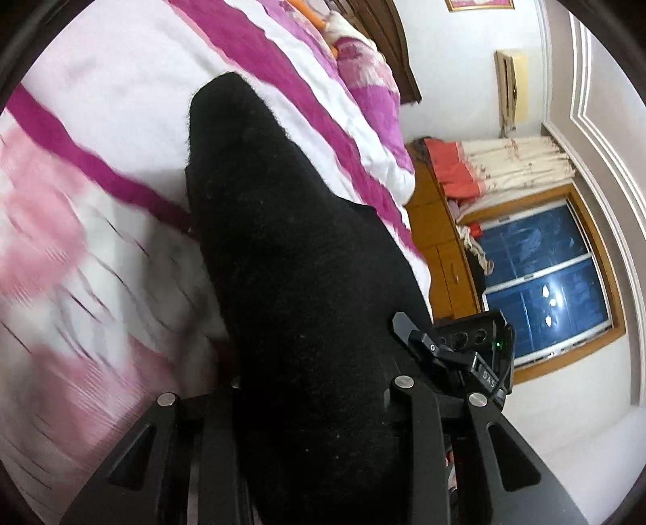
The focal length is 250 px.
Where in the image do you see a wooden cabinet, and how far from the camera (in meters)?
[440,250], 1.778 meters

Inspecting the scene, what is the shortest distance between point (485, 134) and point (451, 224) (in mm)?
1381

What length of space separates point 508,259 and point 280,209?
2.600 m

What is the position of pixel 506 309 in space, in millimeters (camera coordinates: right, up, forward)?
(1761, -367, 1849)

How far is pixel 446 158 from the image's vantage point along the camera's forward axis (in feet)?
6.695

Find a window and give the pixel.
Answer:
[544,283]

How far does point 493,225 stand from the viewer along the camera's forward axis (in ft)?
6.716

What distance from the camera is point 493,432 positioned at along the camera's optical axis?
0.165 feet

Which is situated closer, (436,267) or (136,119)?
(136,119)

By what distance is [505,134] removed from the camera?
6.106 feet

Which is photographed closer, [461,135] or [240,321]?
[240,321]

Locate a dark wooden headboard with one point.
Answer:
(387, 44)

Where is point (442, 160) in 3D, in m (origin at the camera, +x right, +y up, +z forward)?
(1.191, 1.084, 2.046)

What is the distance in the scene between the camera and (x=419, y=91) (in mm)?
1613

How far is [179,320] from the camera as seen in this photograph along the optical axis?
3.96 inches

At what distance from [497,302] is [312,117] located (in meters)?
2.365

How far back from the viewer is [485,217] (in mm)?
2028

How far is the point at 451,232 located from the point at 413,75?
54.82 inches

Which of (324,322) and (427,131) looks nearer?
(324,322)

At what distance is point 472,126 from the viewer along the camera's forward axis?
191.6 cm

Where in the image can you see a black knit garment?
(291, 262)
